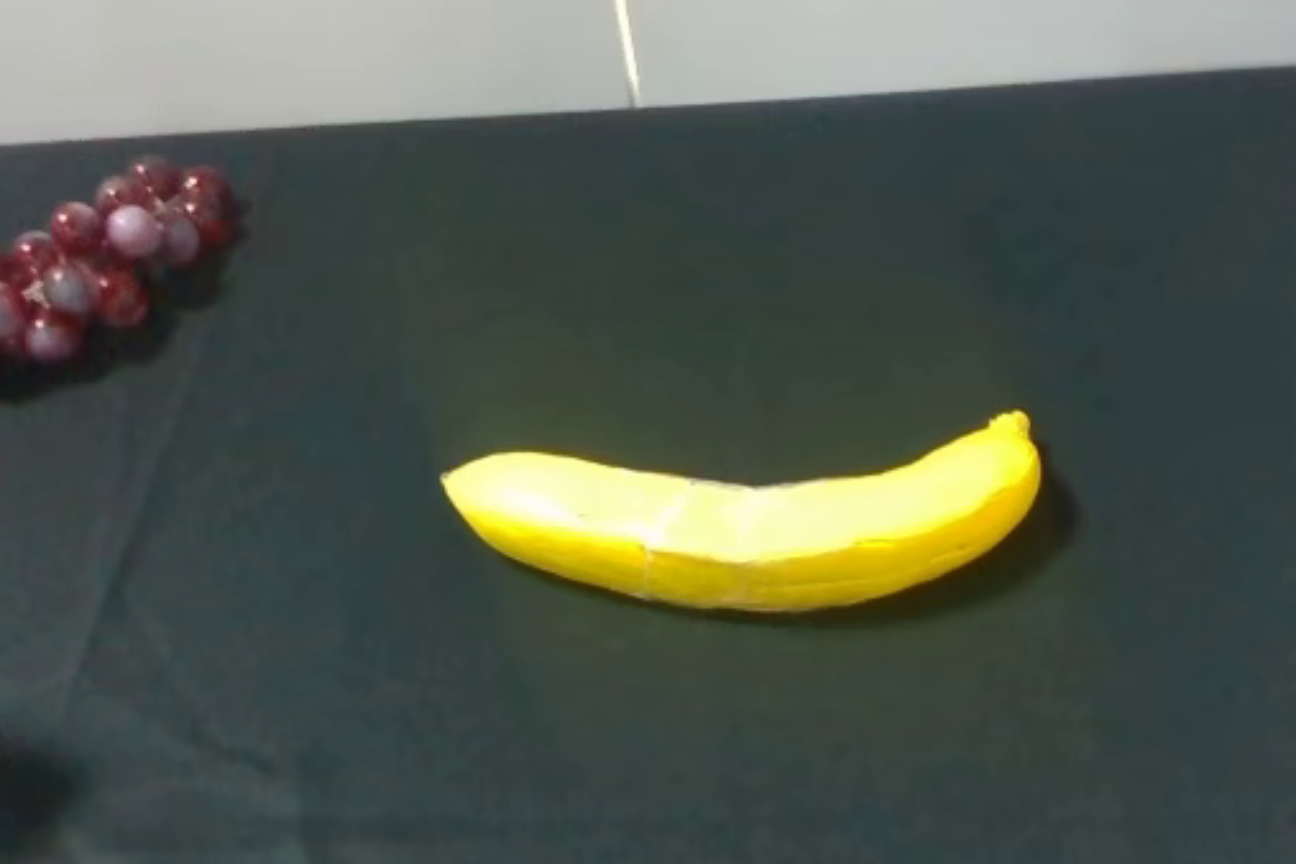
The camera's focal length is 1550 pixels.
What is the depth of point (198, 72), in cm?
66.1
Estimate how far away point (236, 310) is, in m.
0.58
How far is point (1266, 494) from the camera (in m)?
0.50
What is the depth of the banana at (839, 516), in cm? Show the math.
True size: about 16.6 cm
Endpoints: (491, 544), (1032, 501)
Size in the image = sqrt((1032 - 491)^2 + (544 - 501)^2) = 543 px
Depth = focal length * true size / size in the image = 1550 * 16.6 / 543 = 47.4 cm
